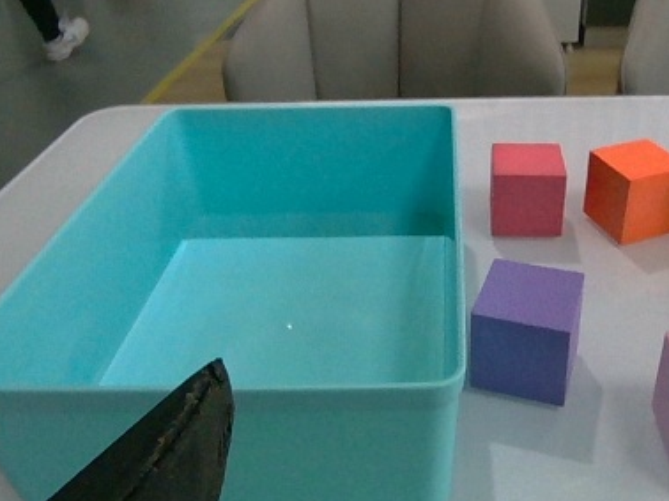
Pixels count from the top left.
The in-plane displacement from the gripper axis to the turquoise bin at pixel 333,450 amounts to 56 millimetres left and 191 millimetres down.
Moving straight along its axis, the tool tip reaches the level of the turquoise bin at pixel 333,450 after 147 millimetres.
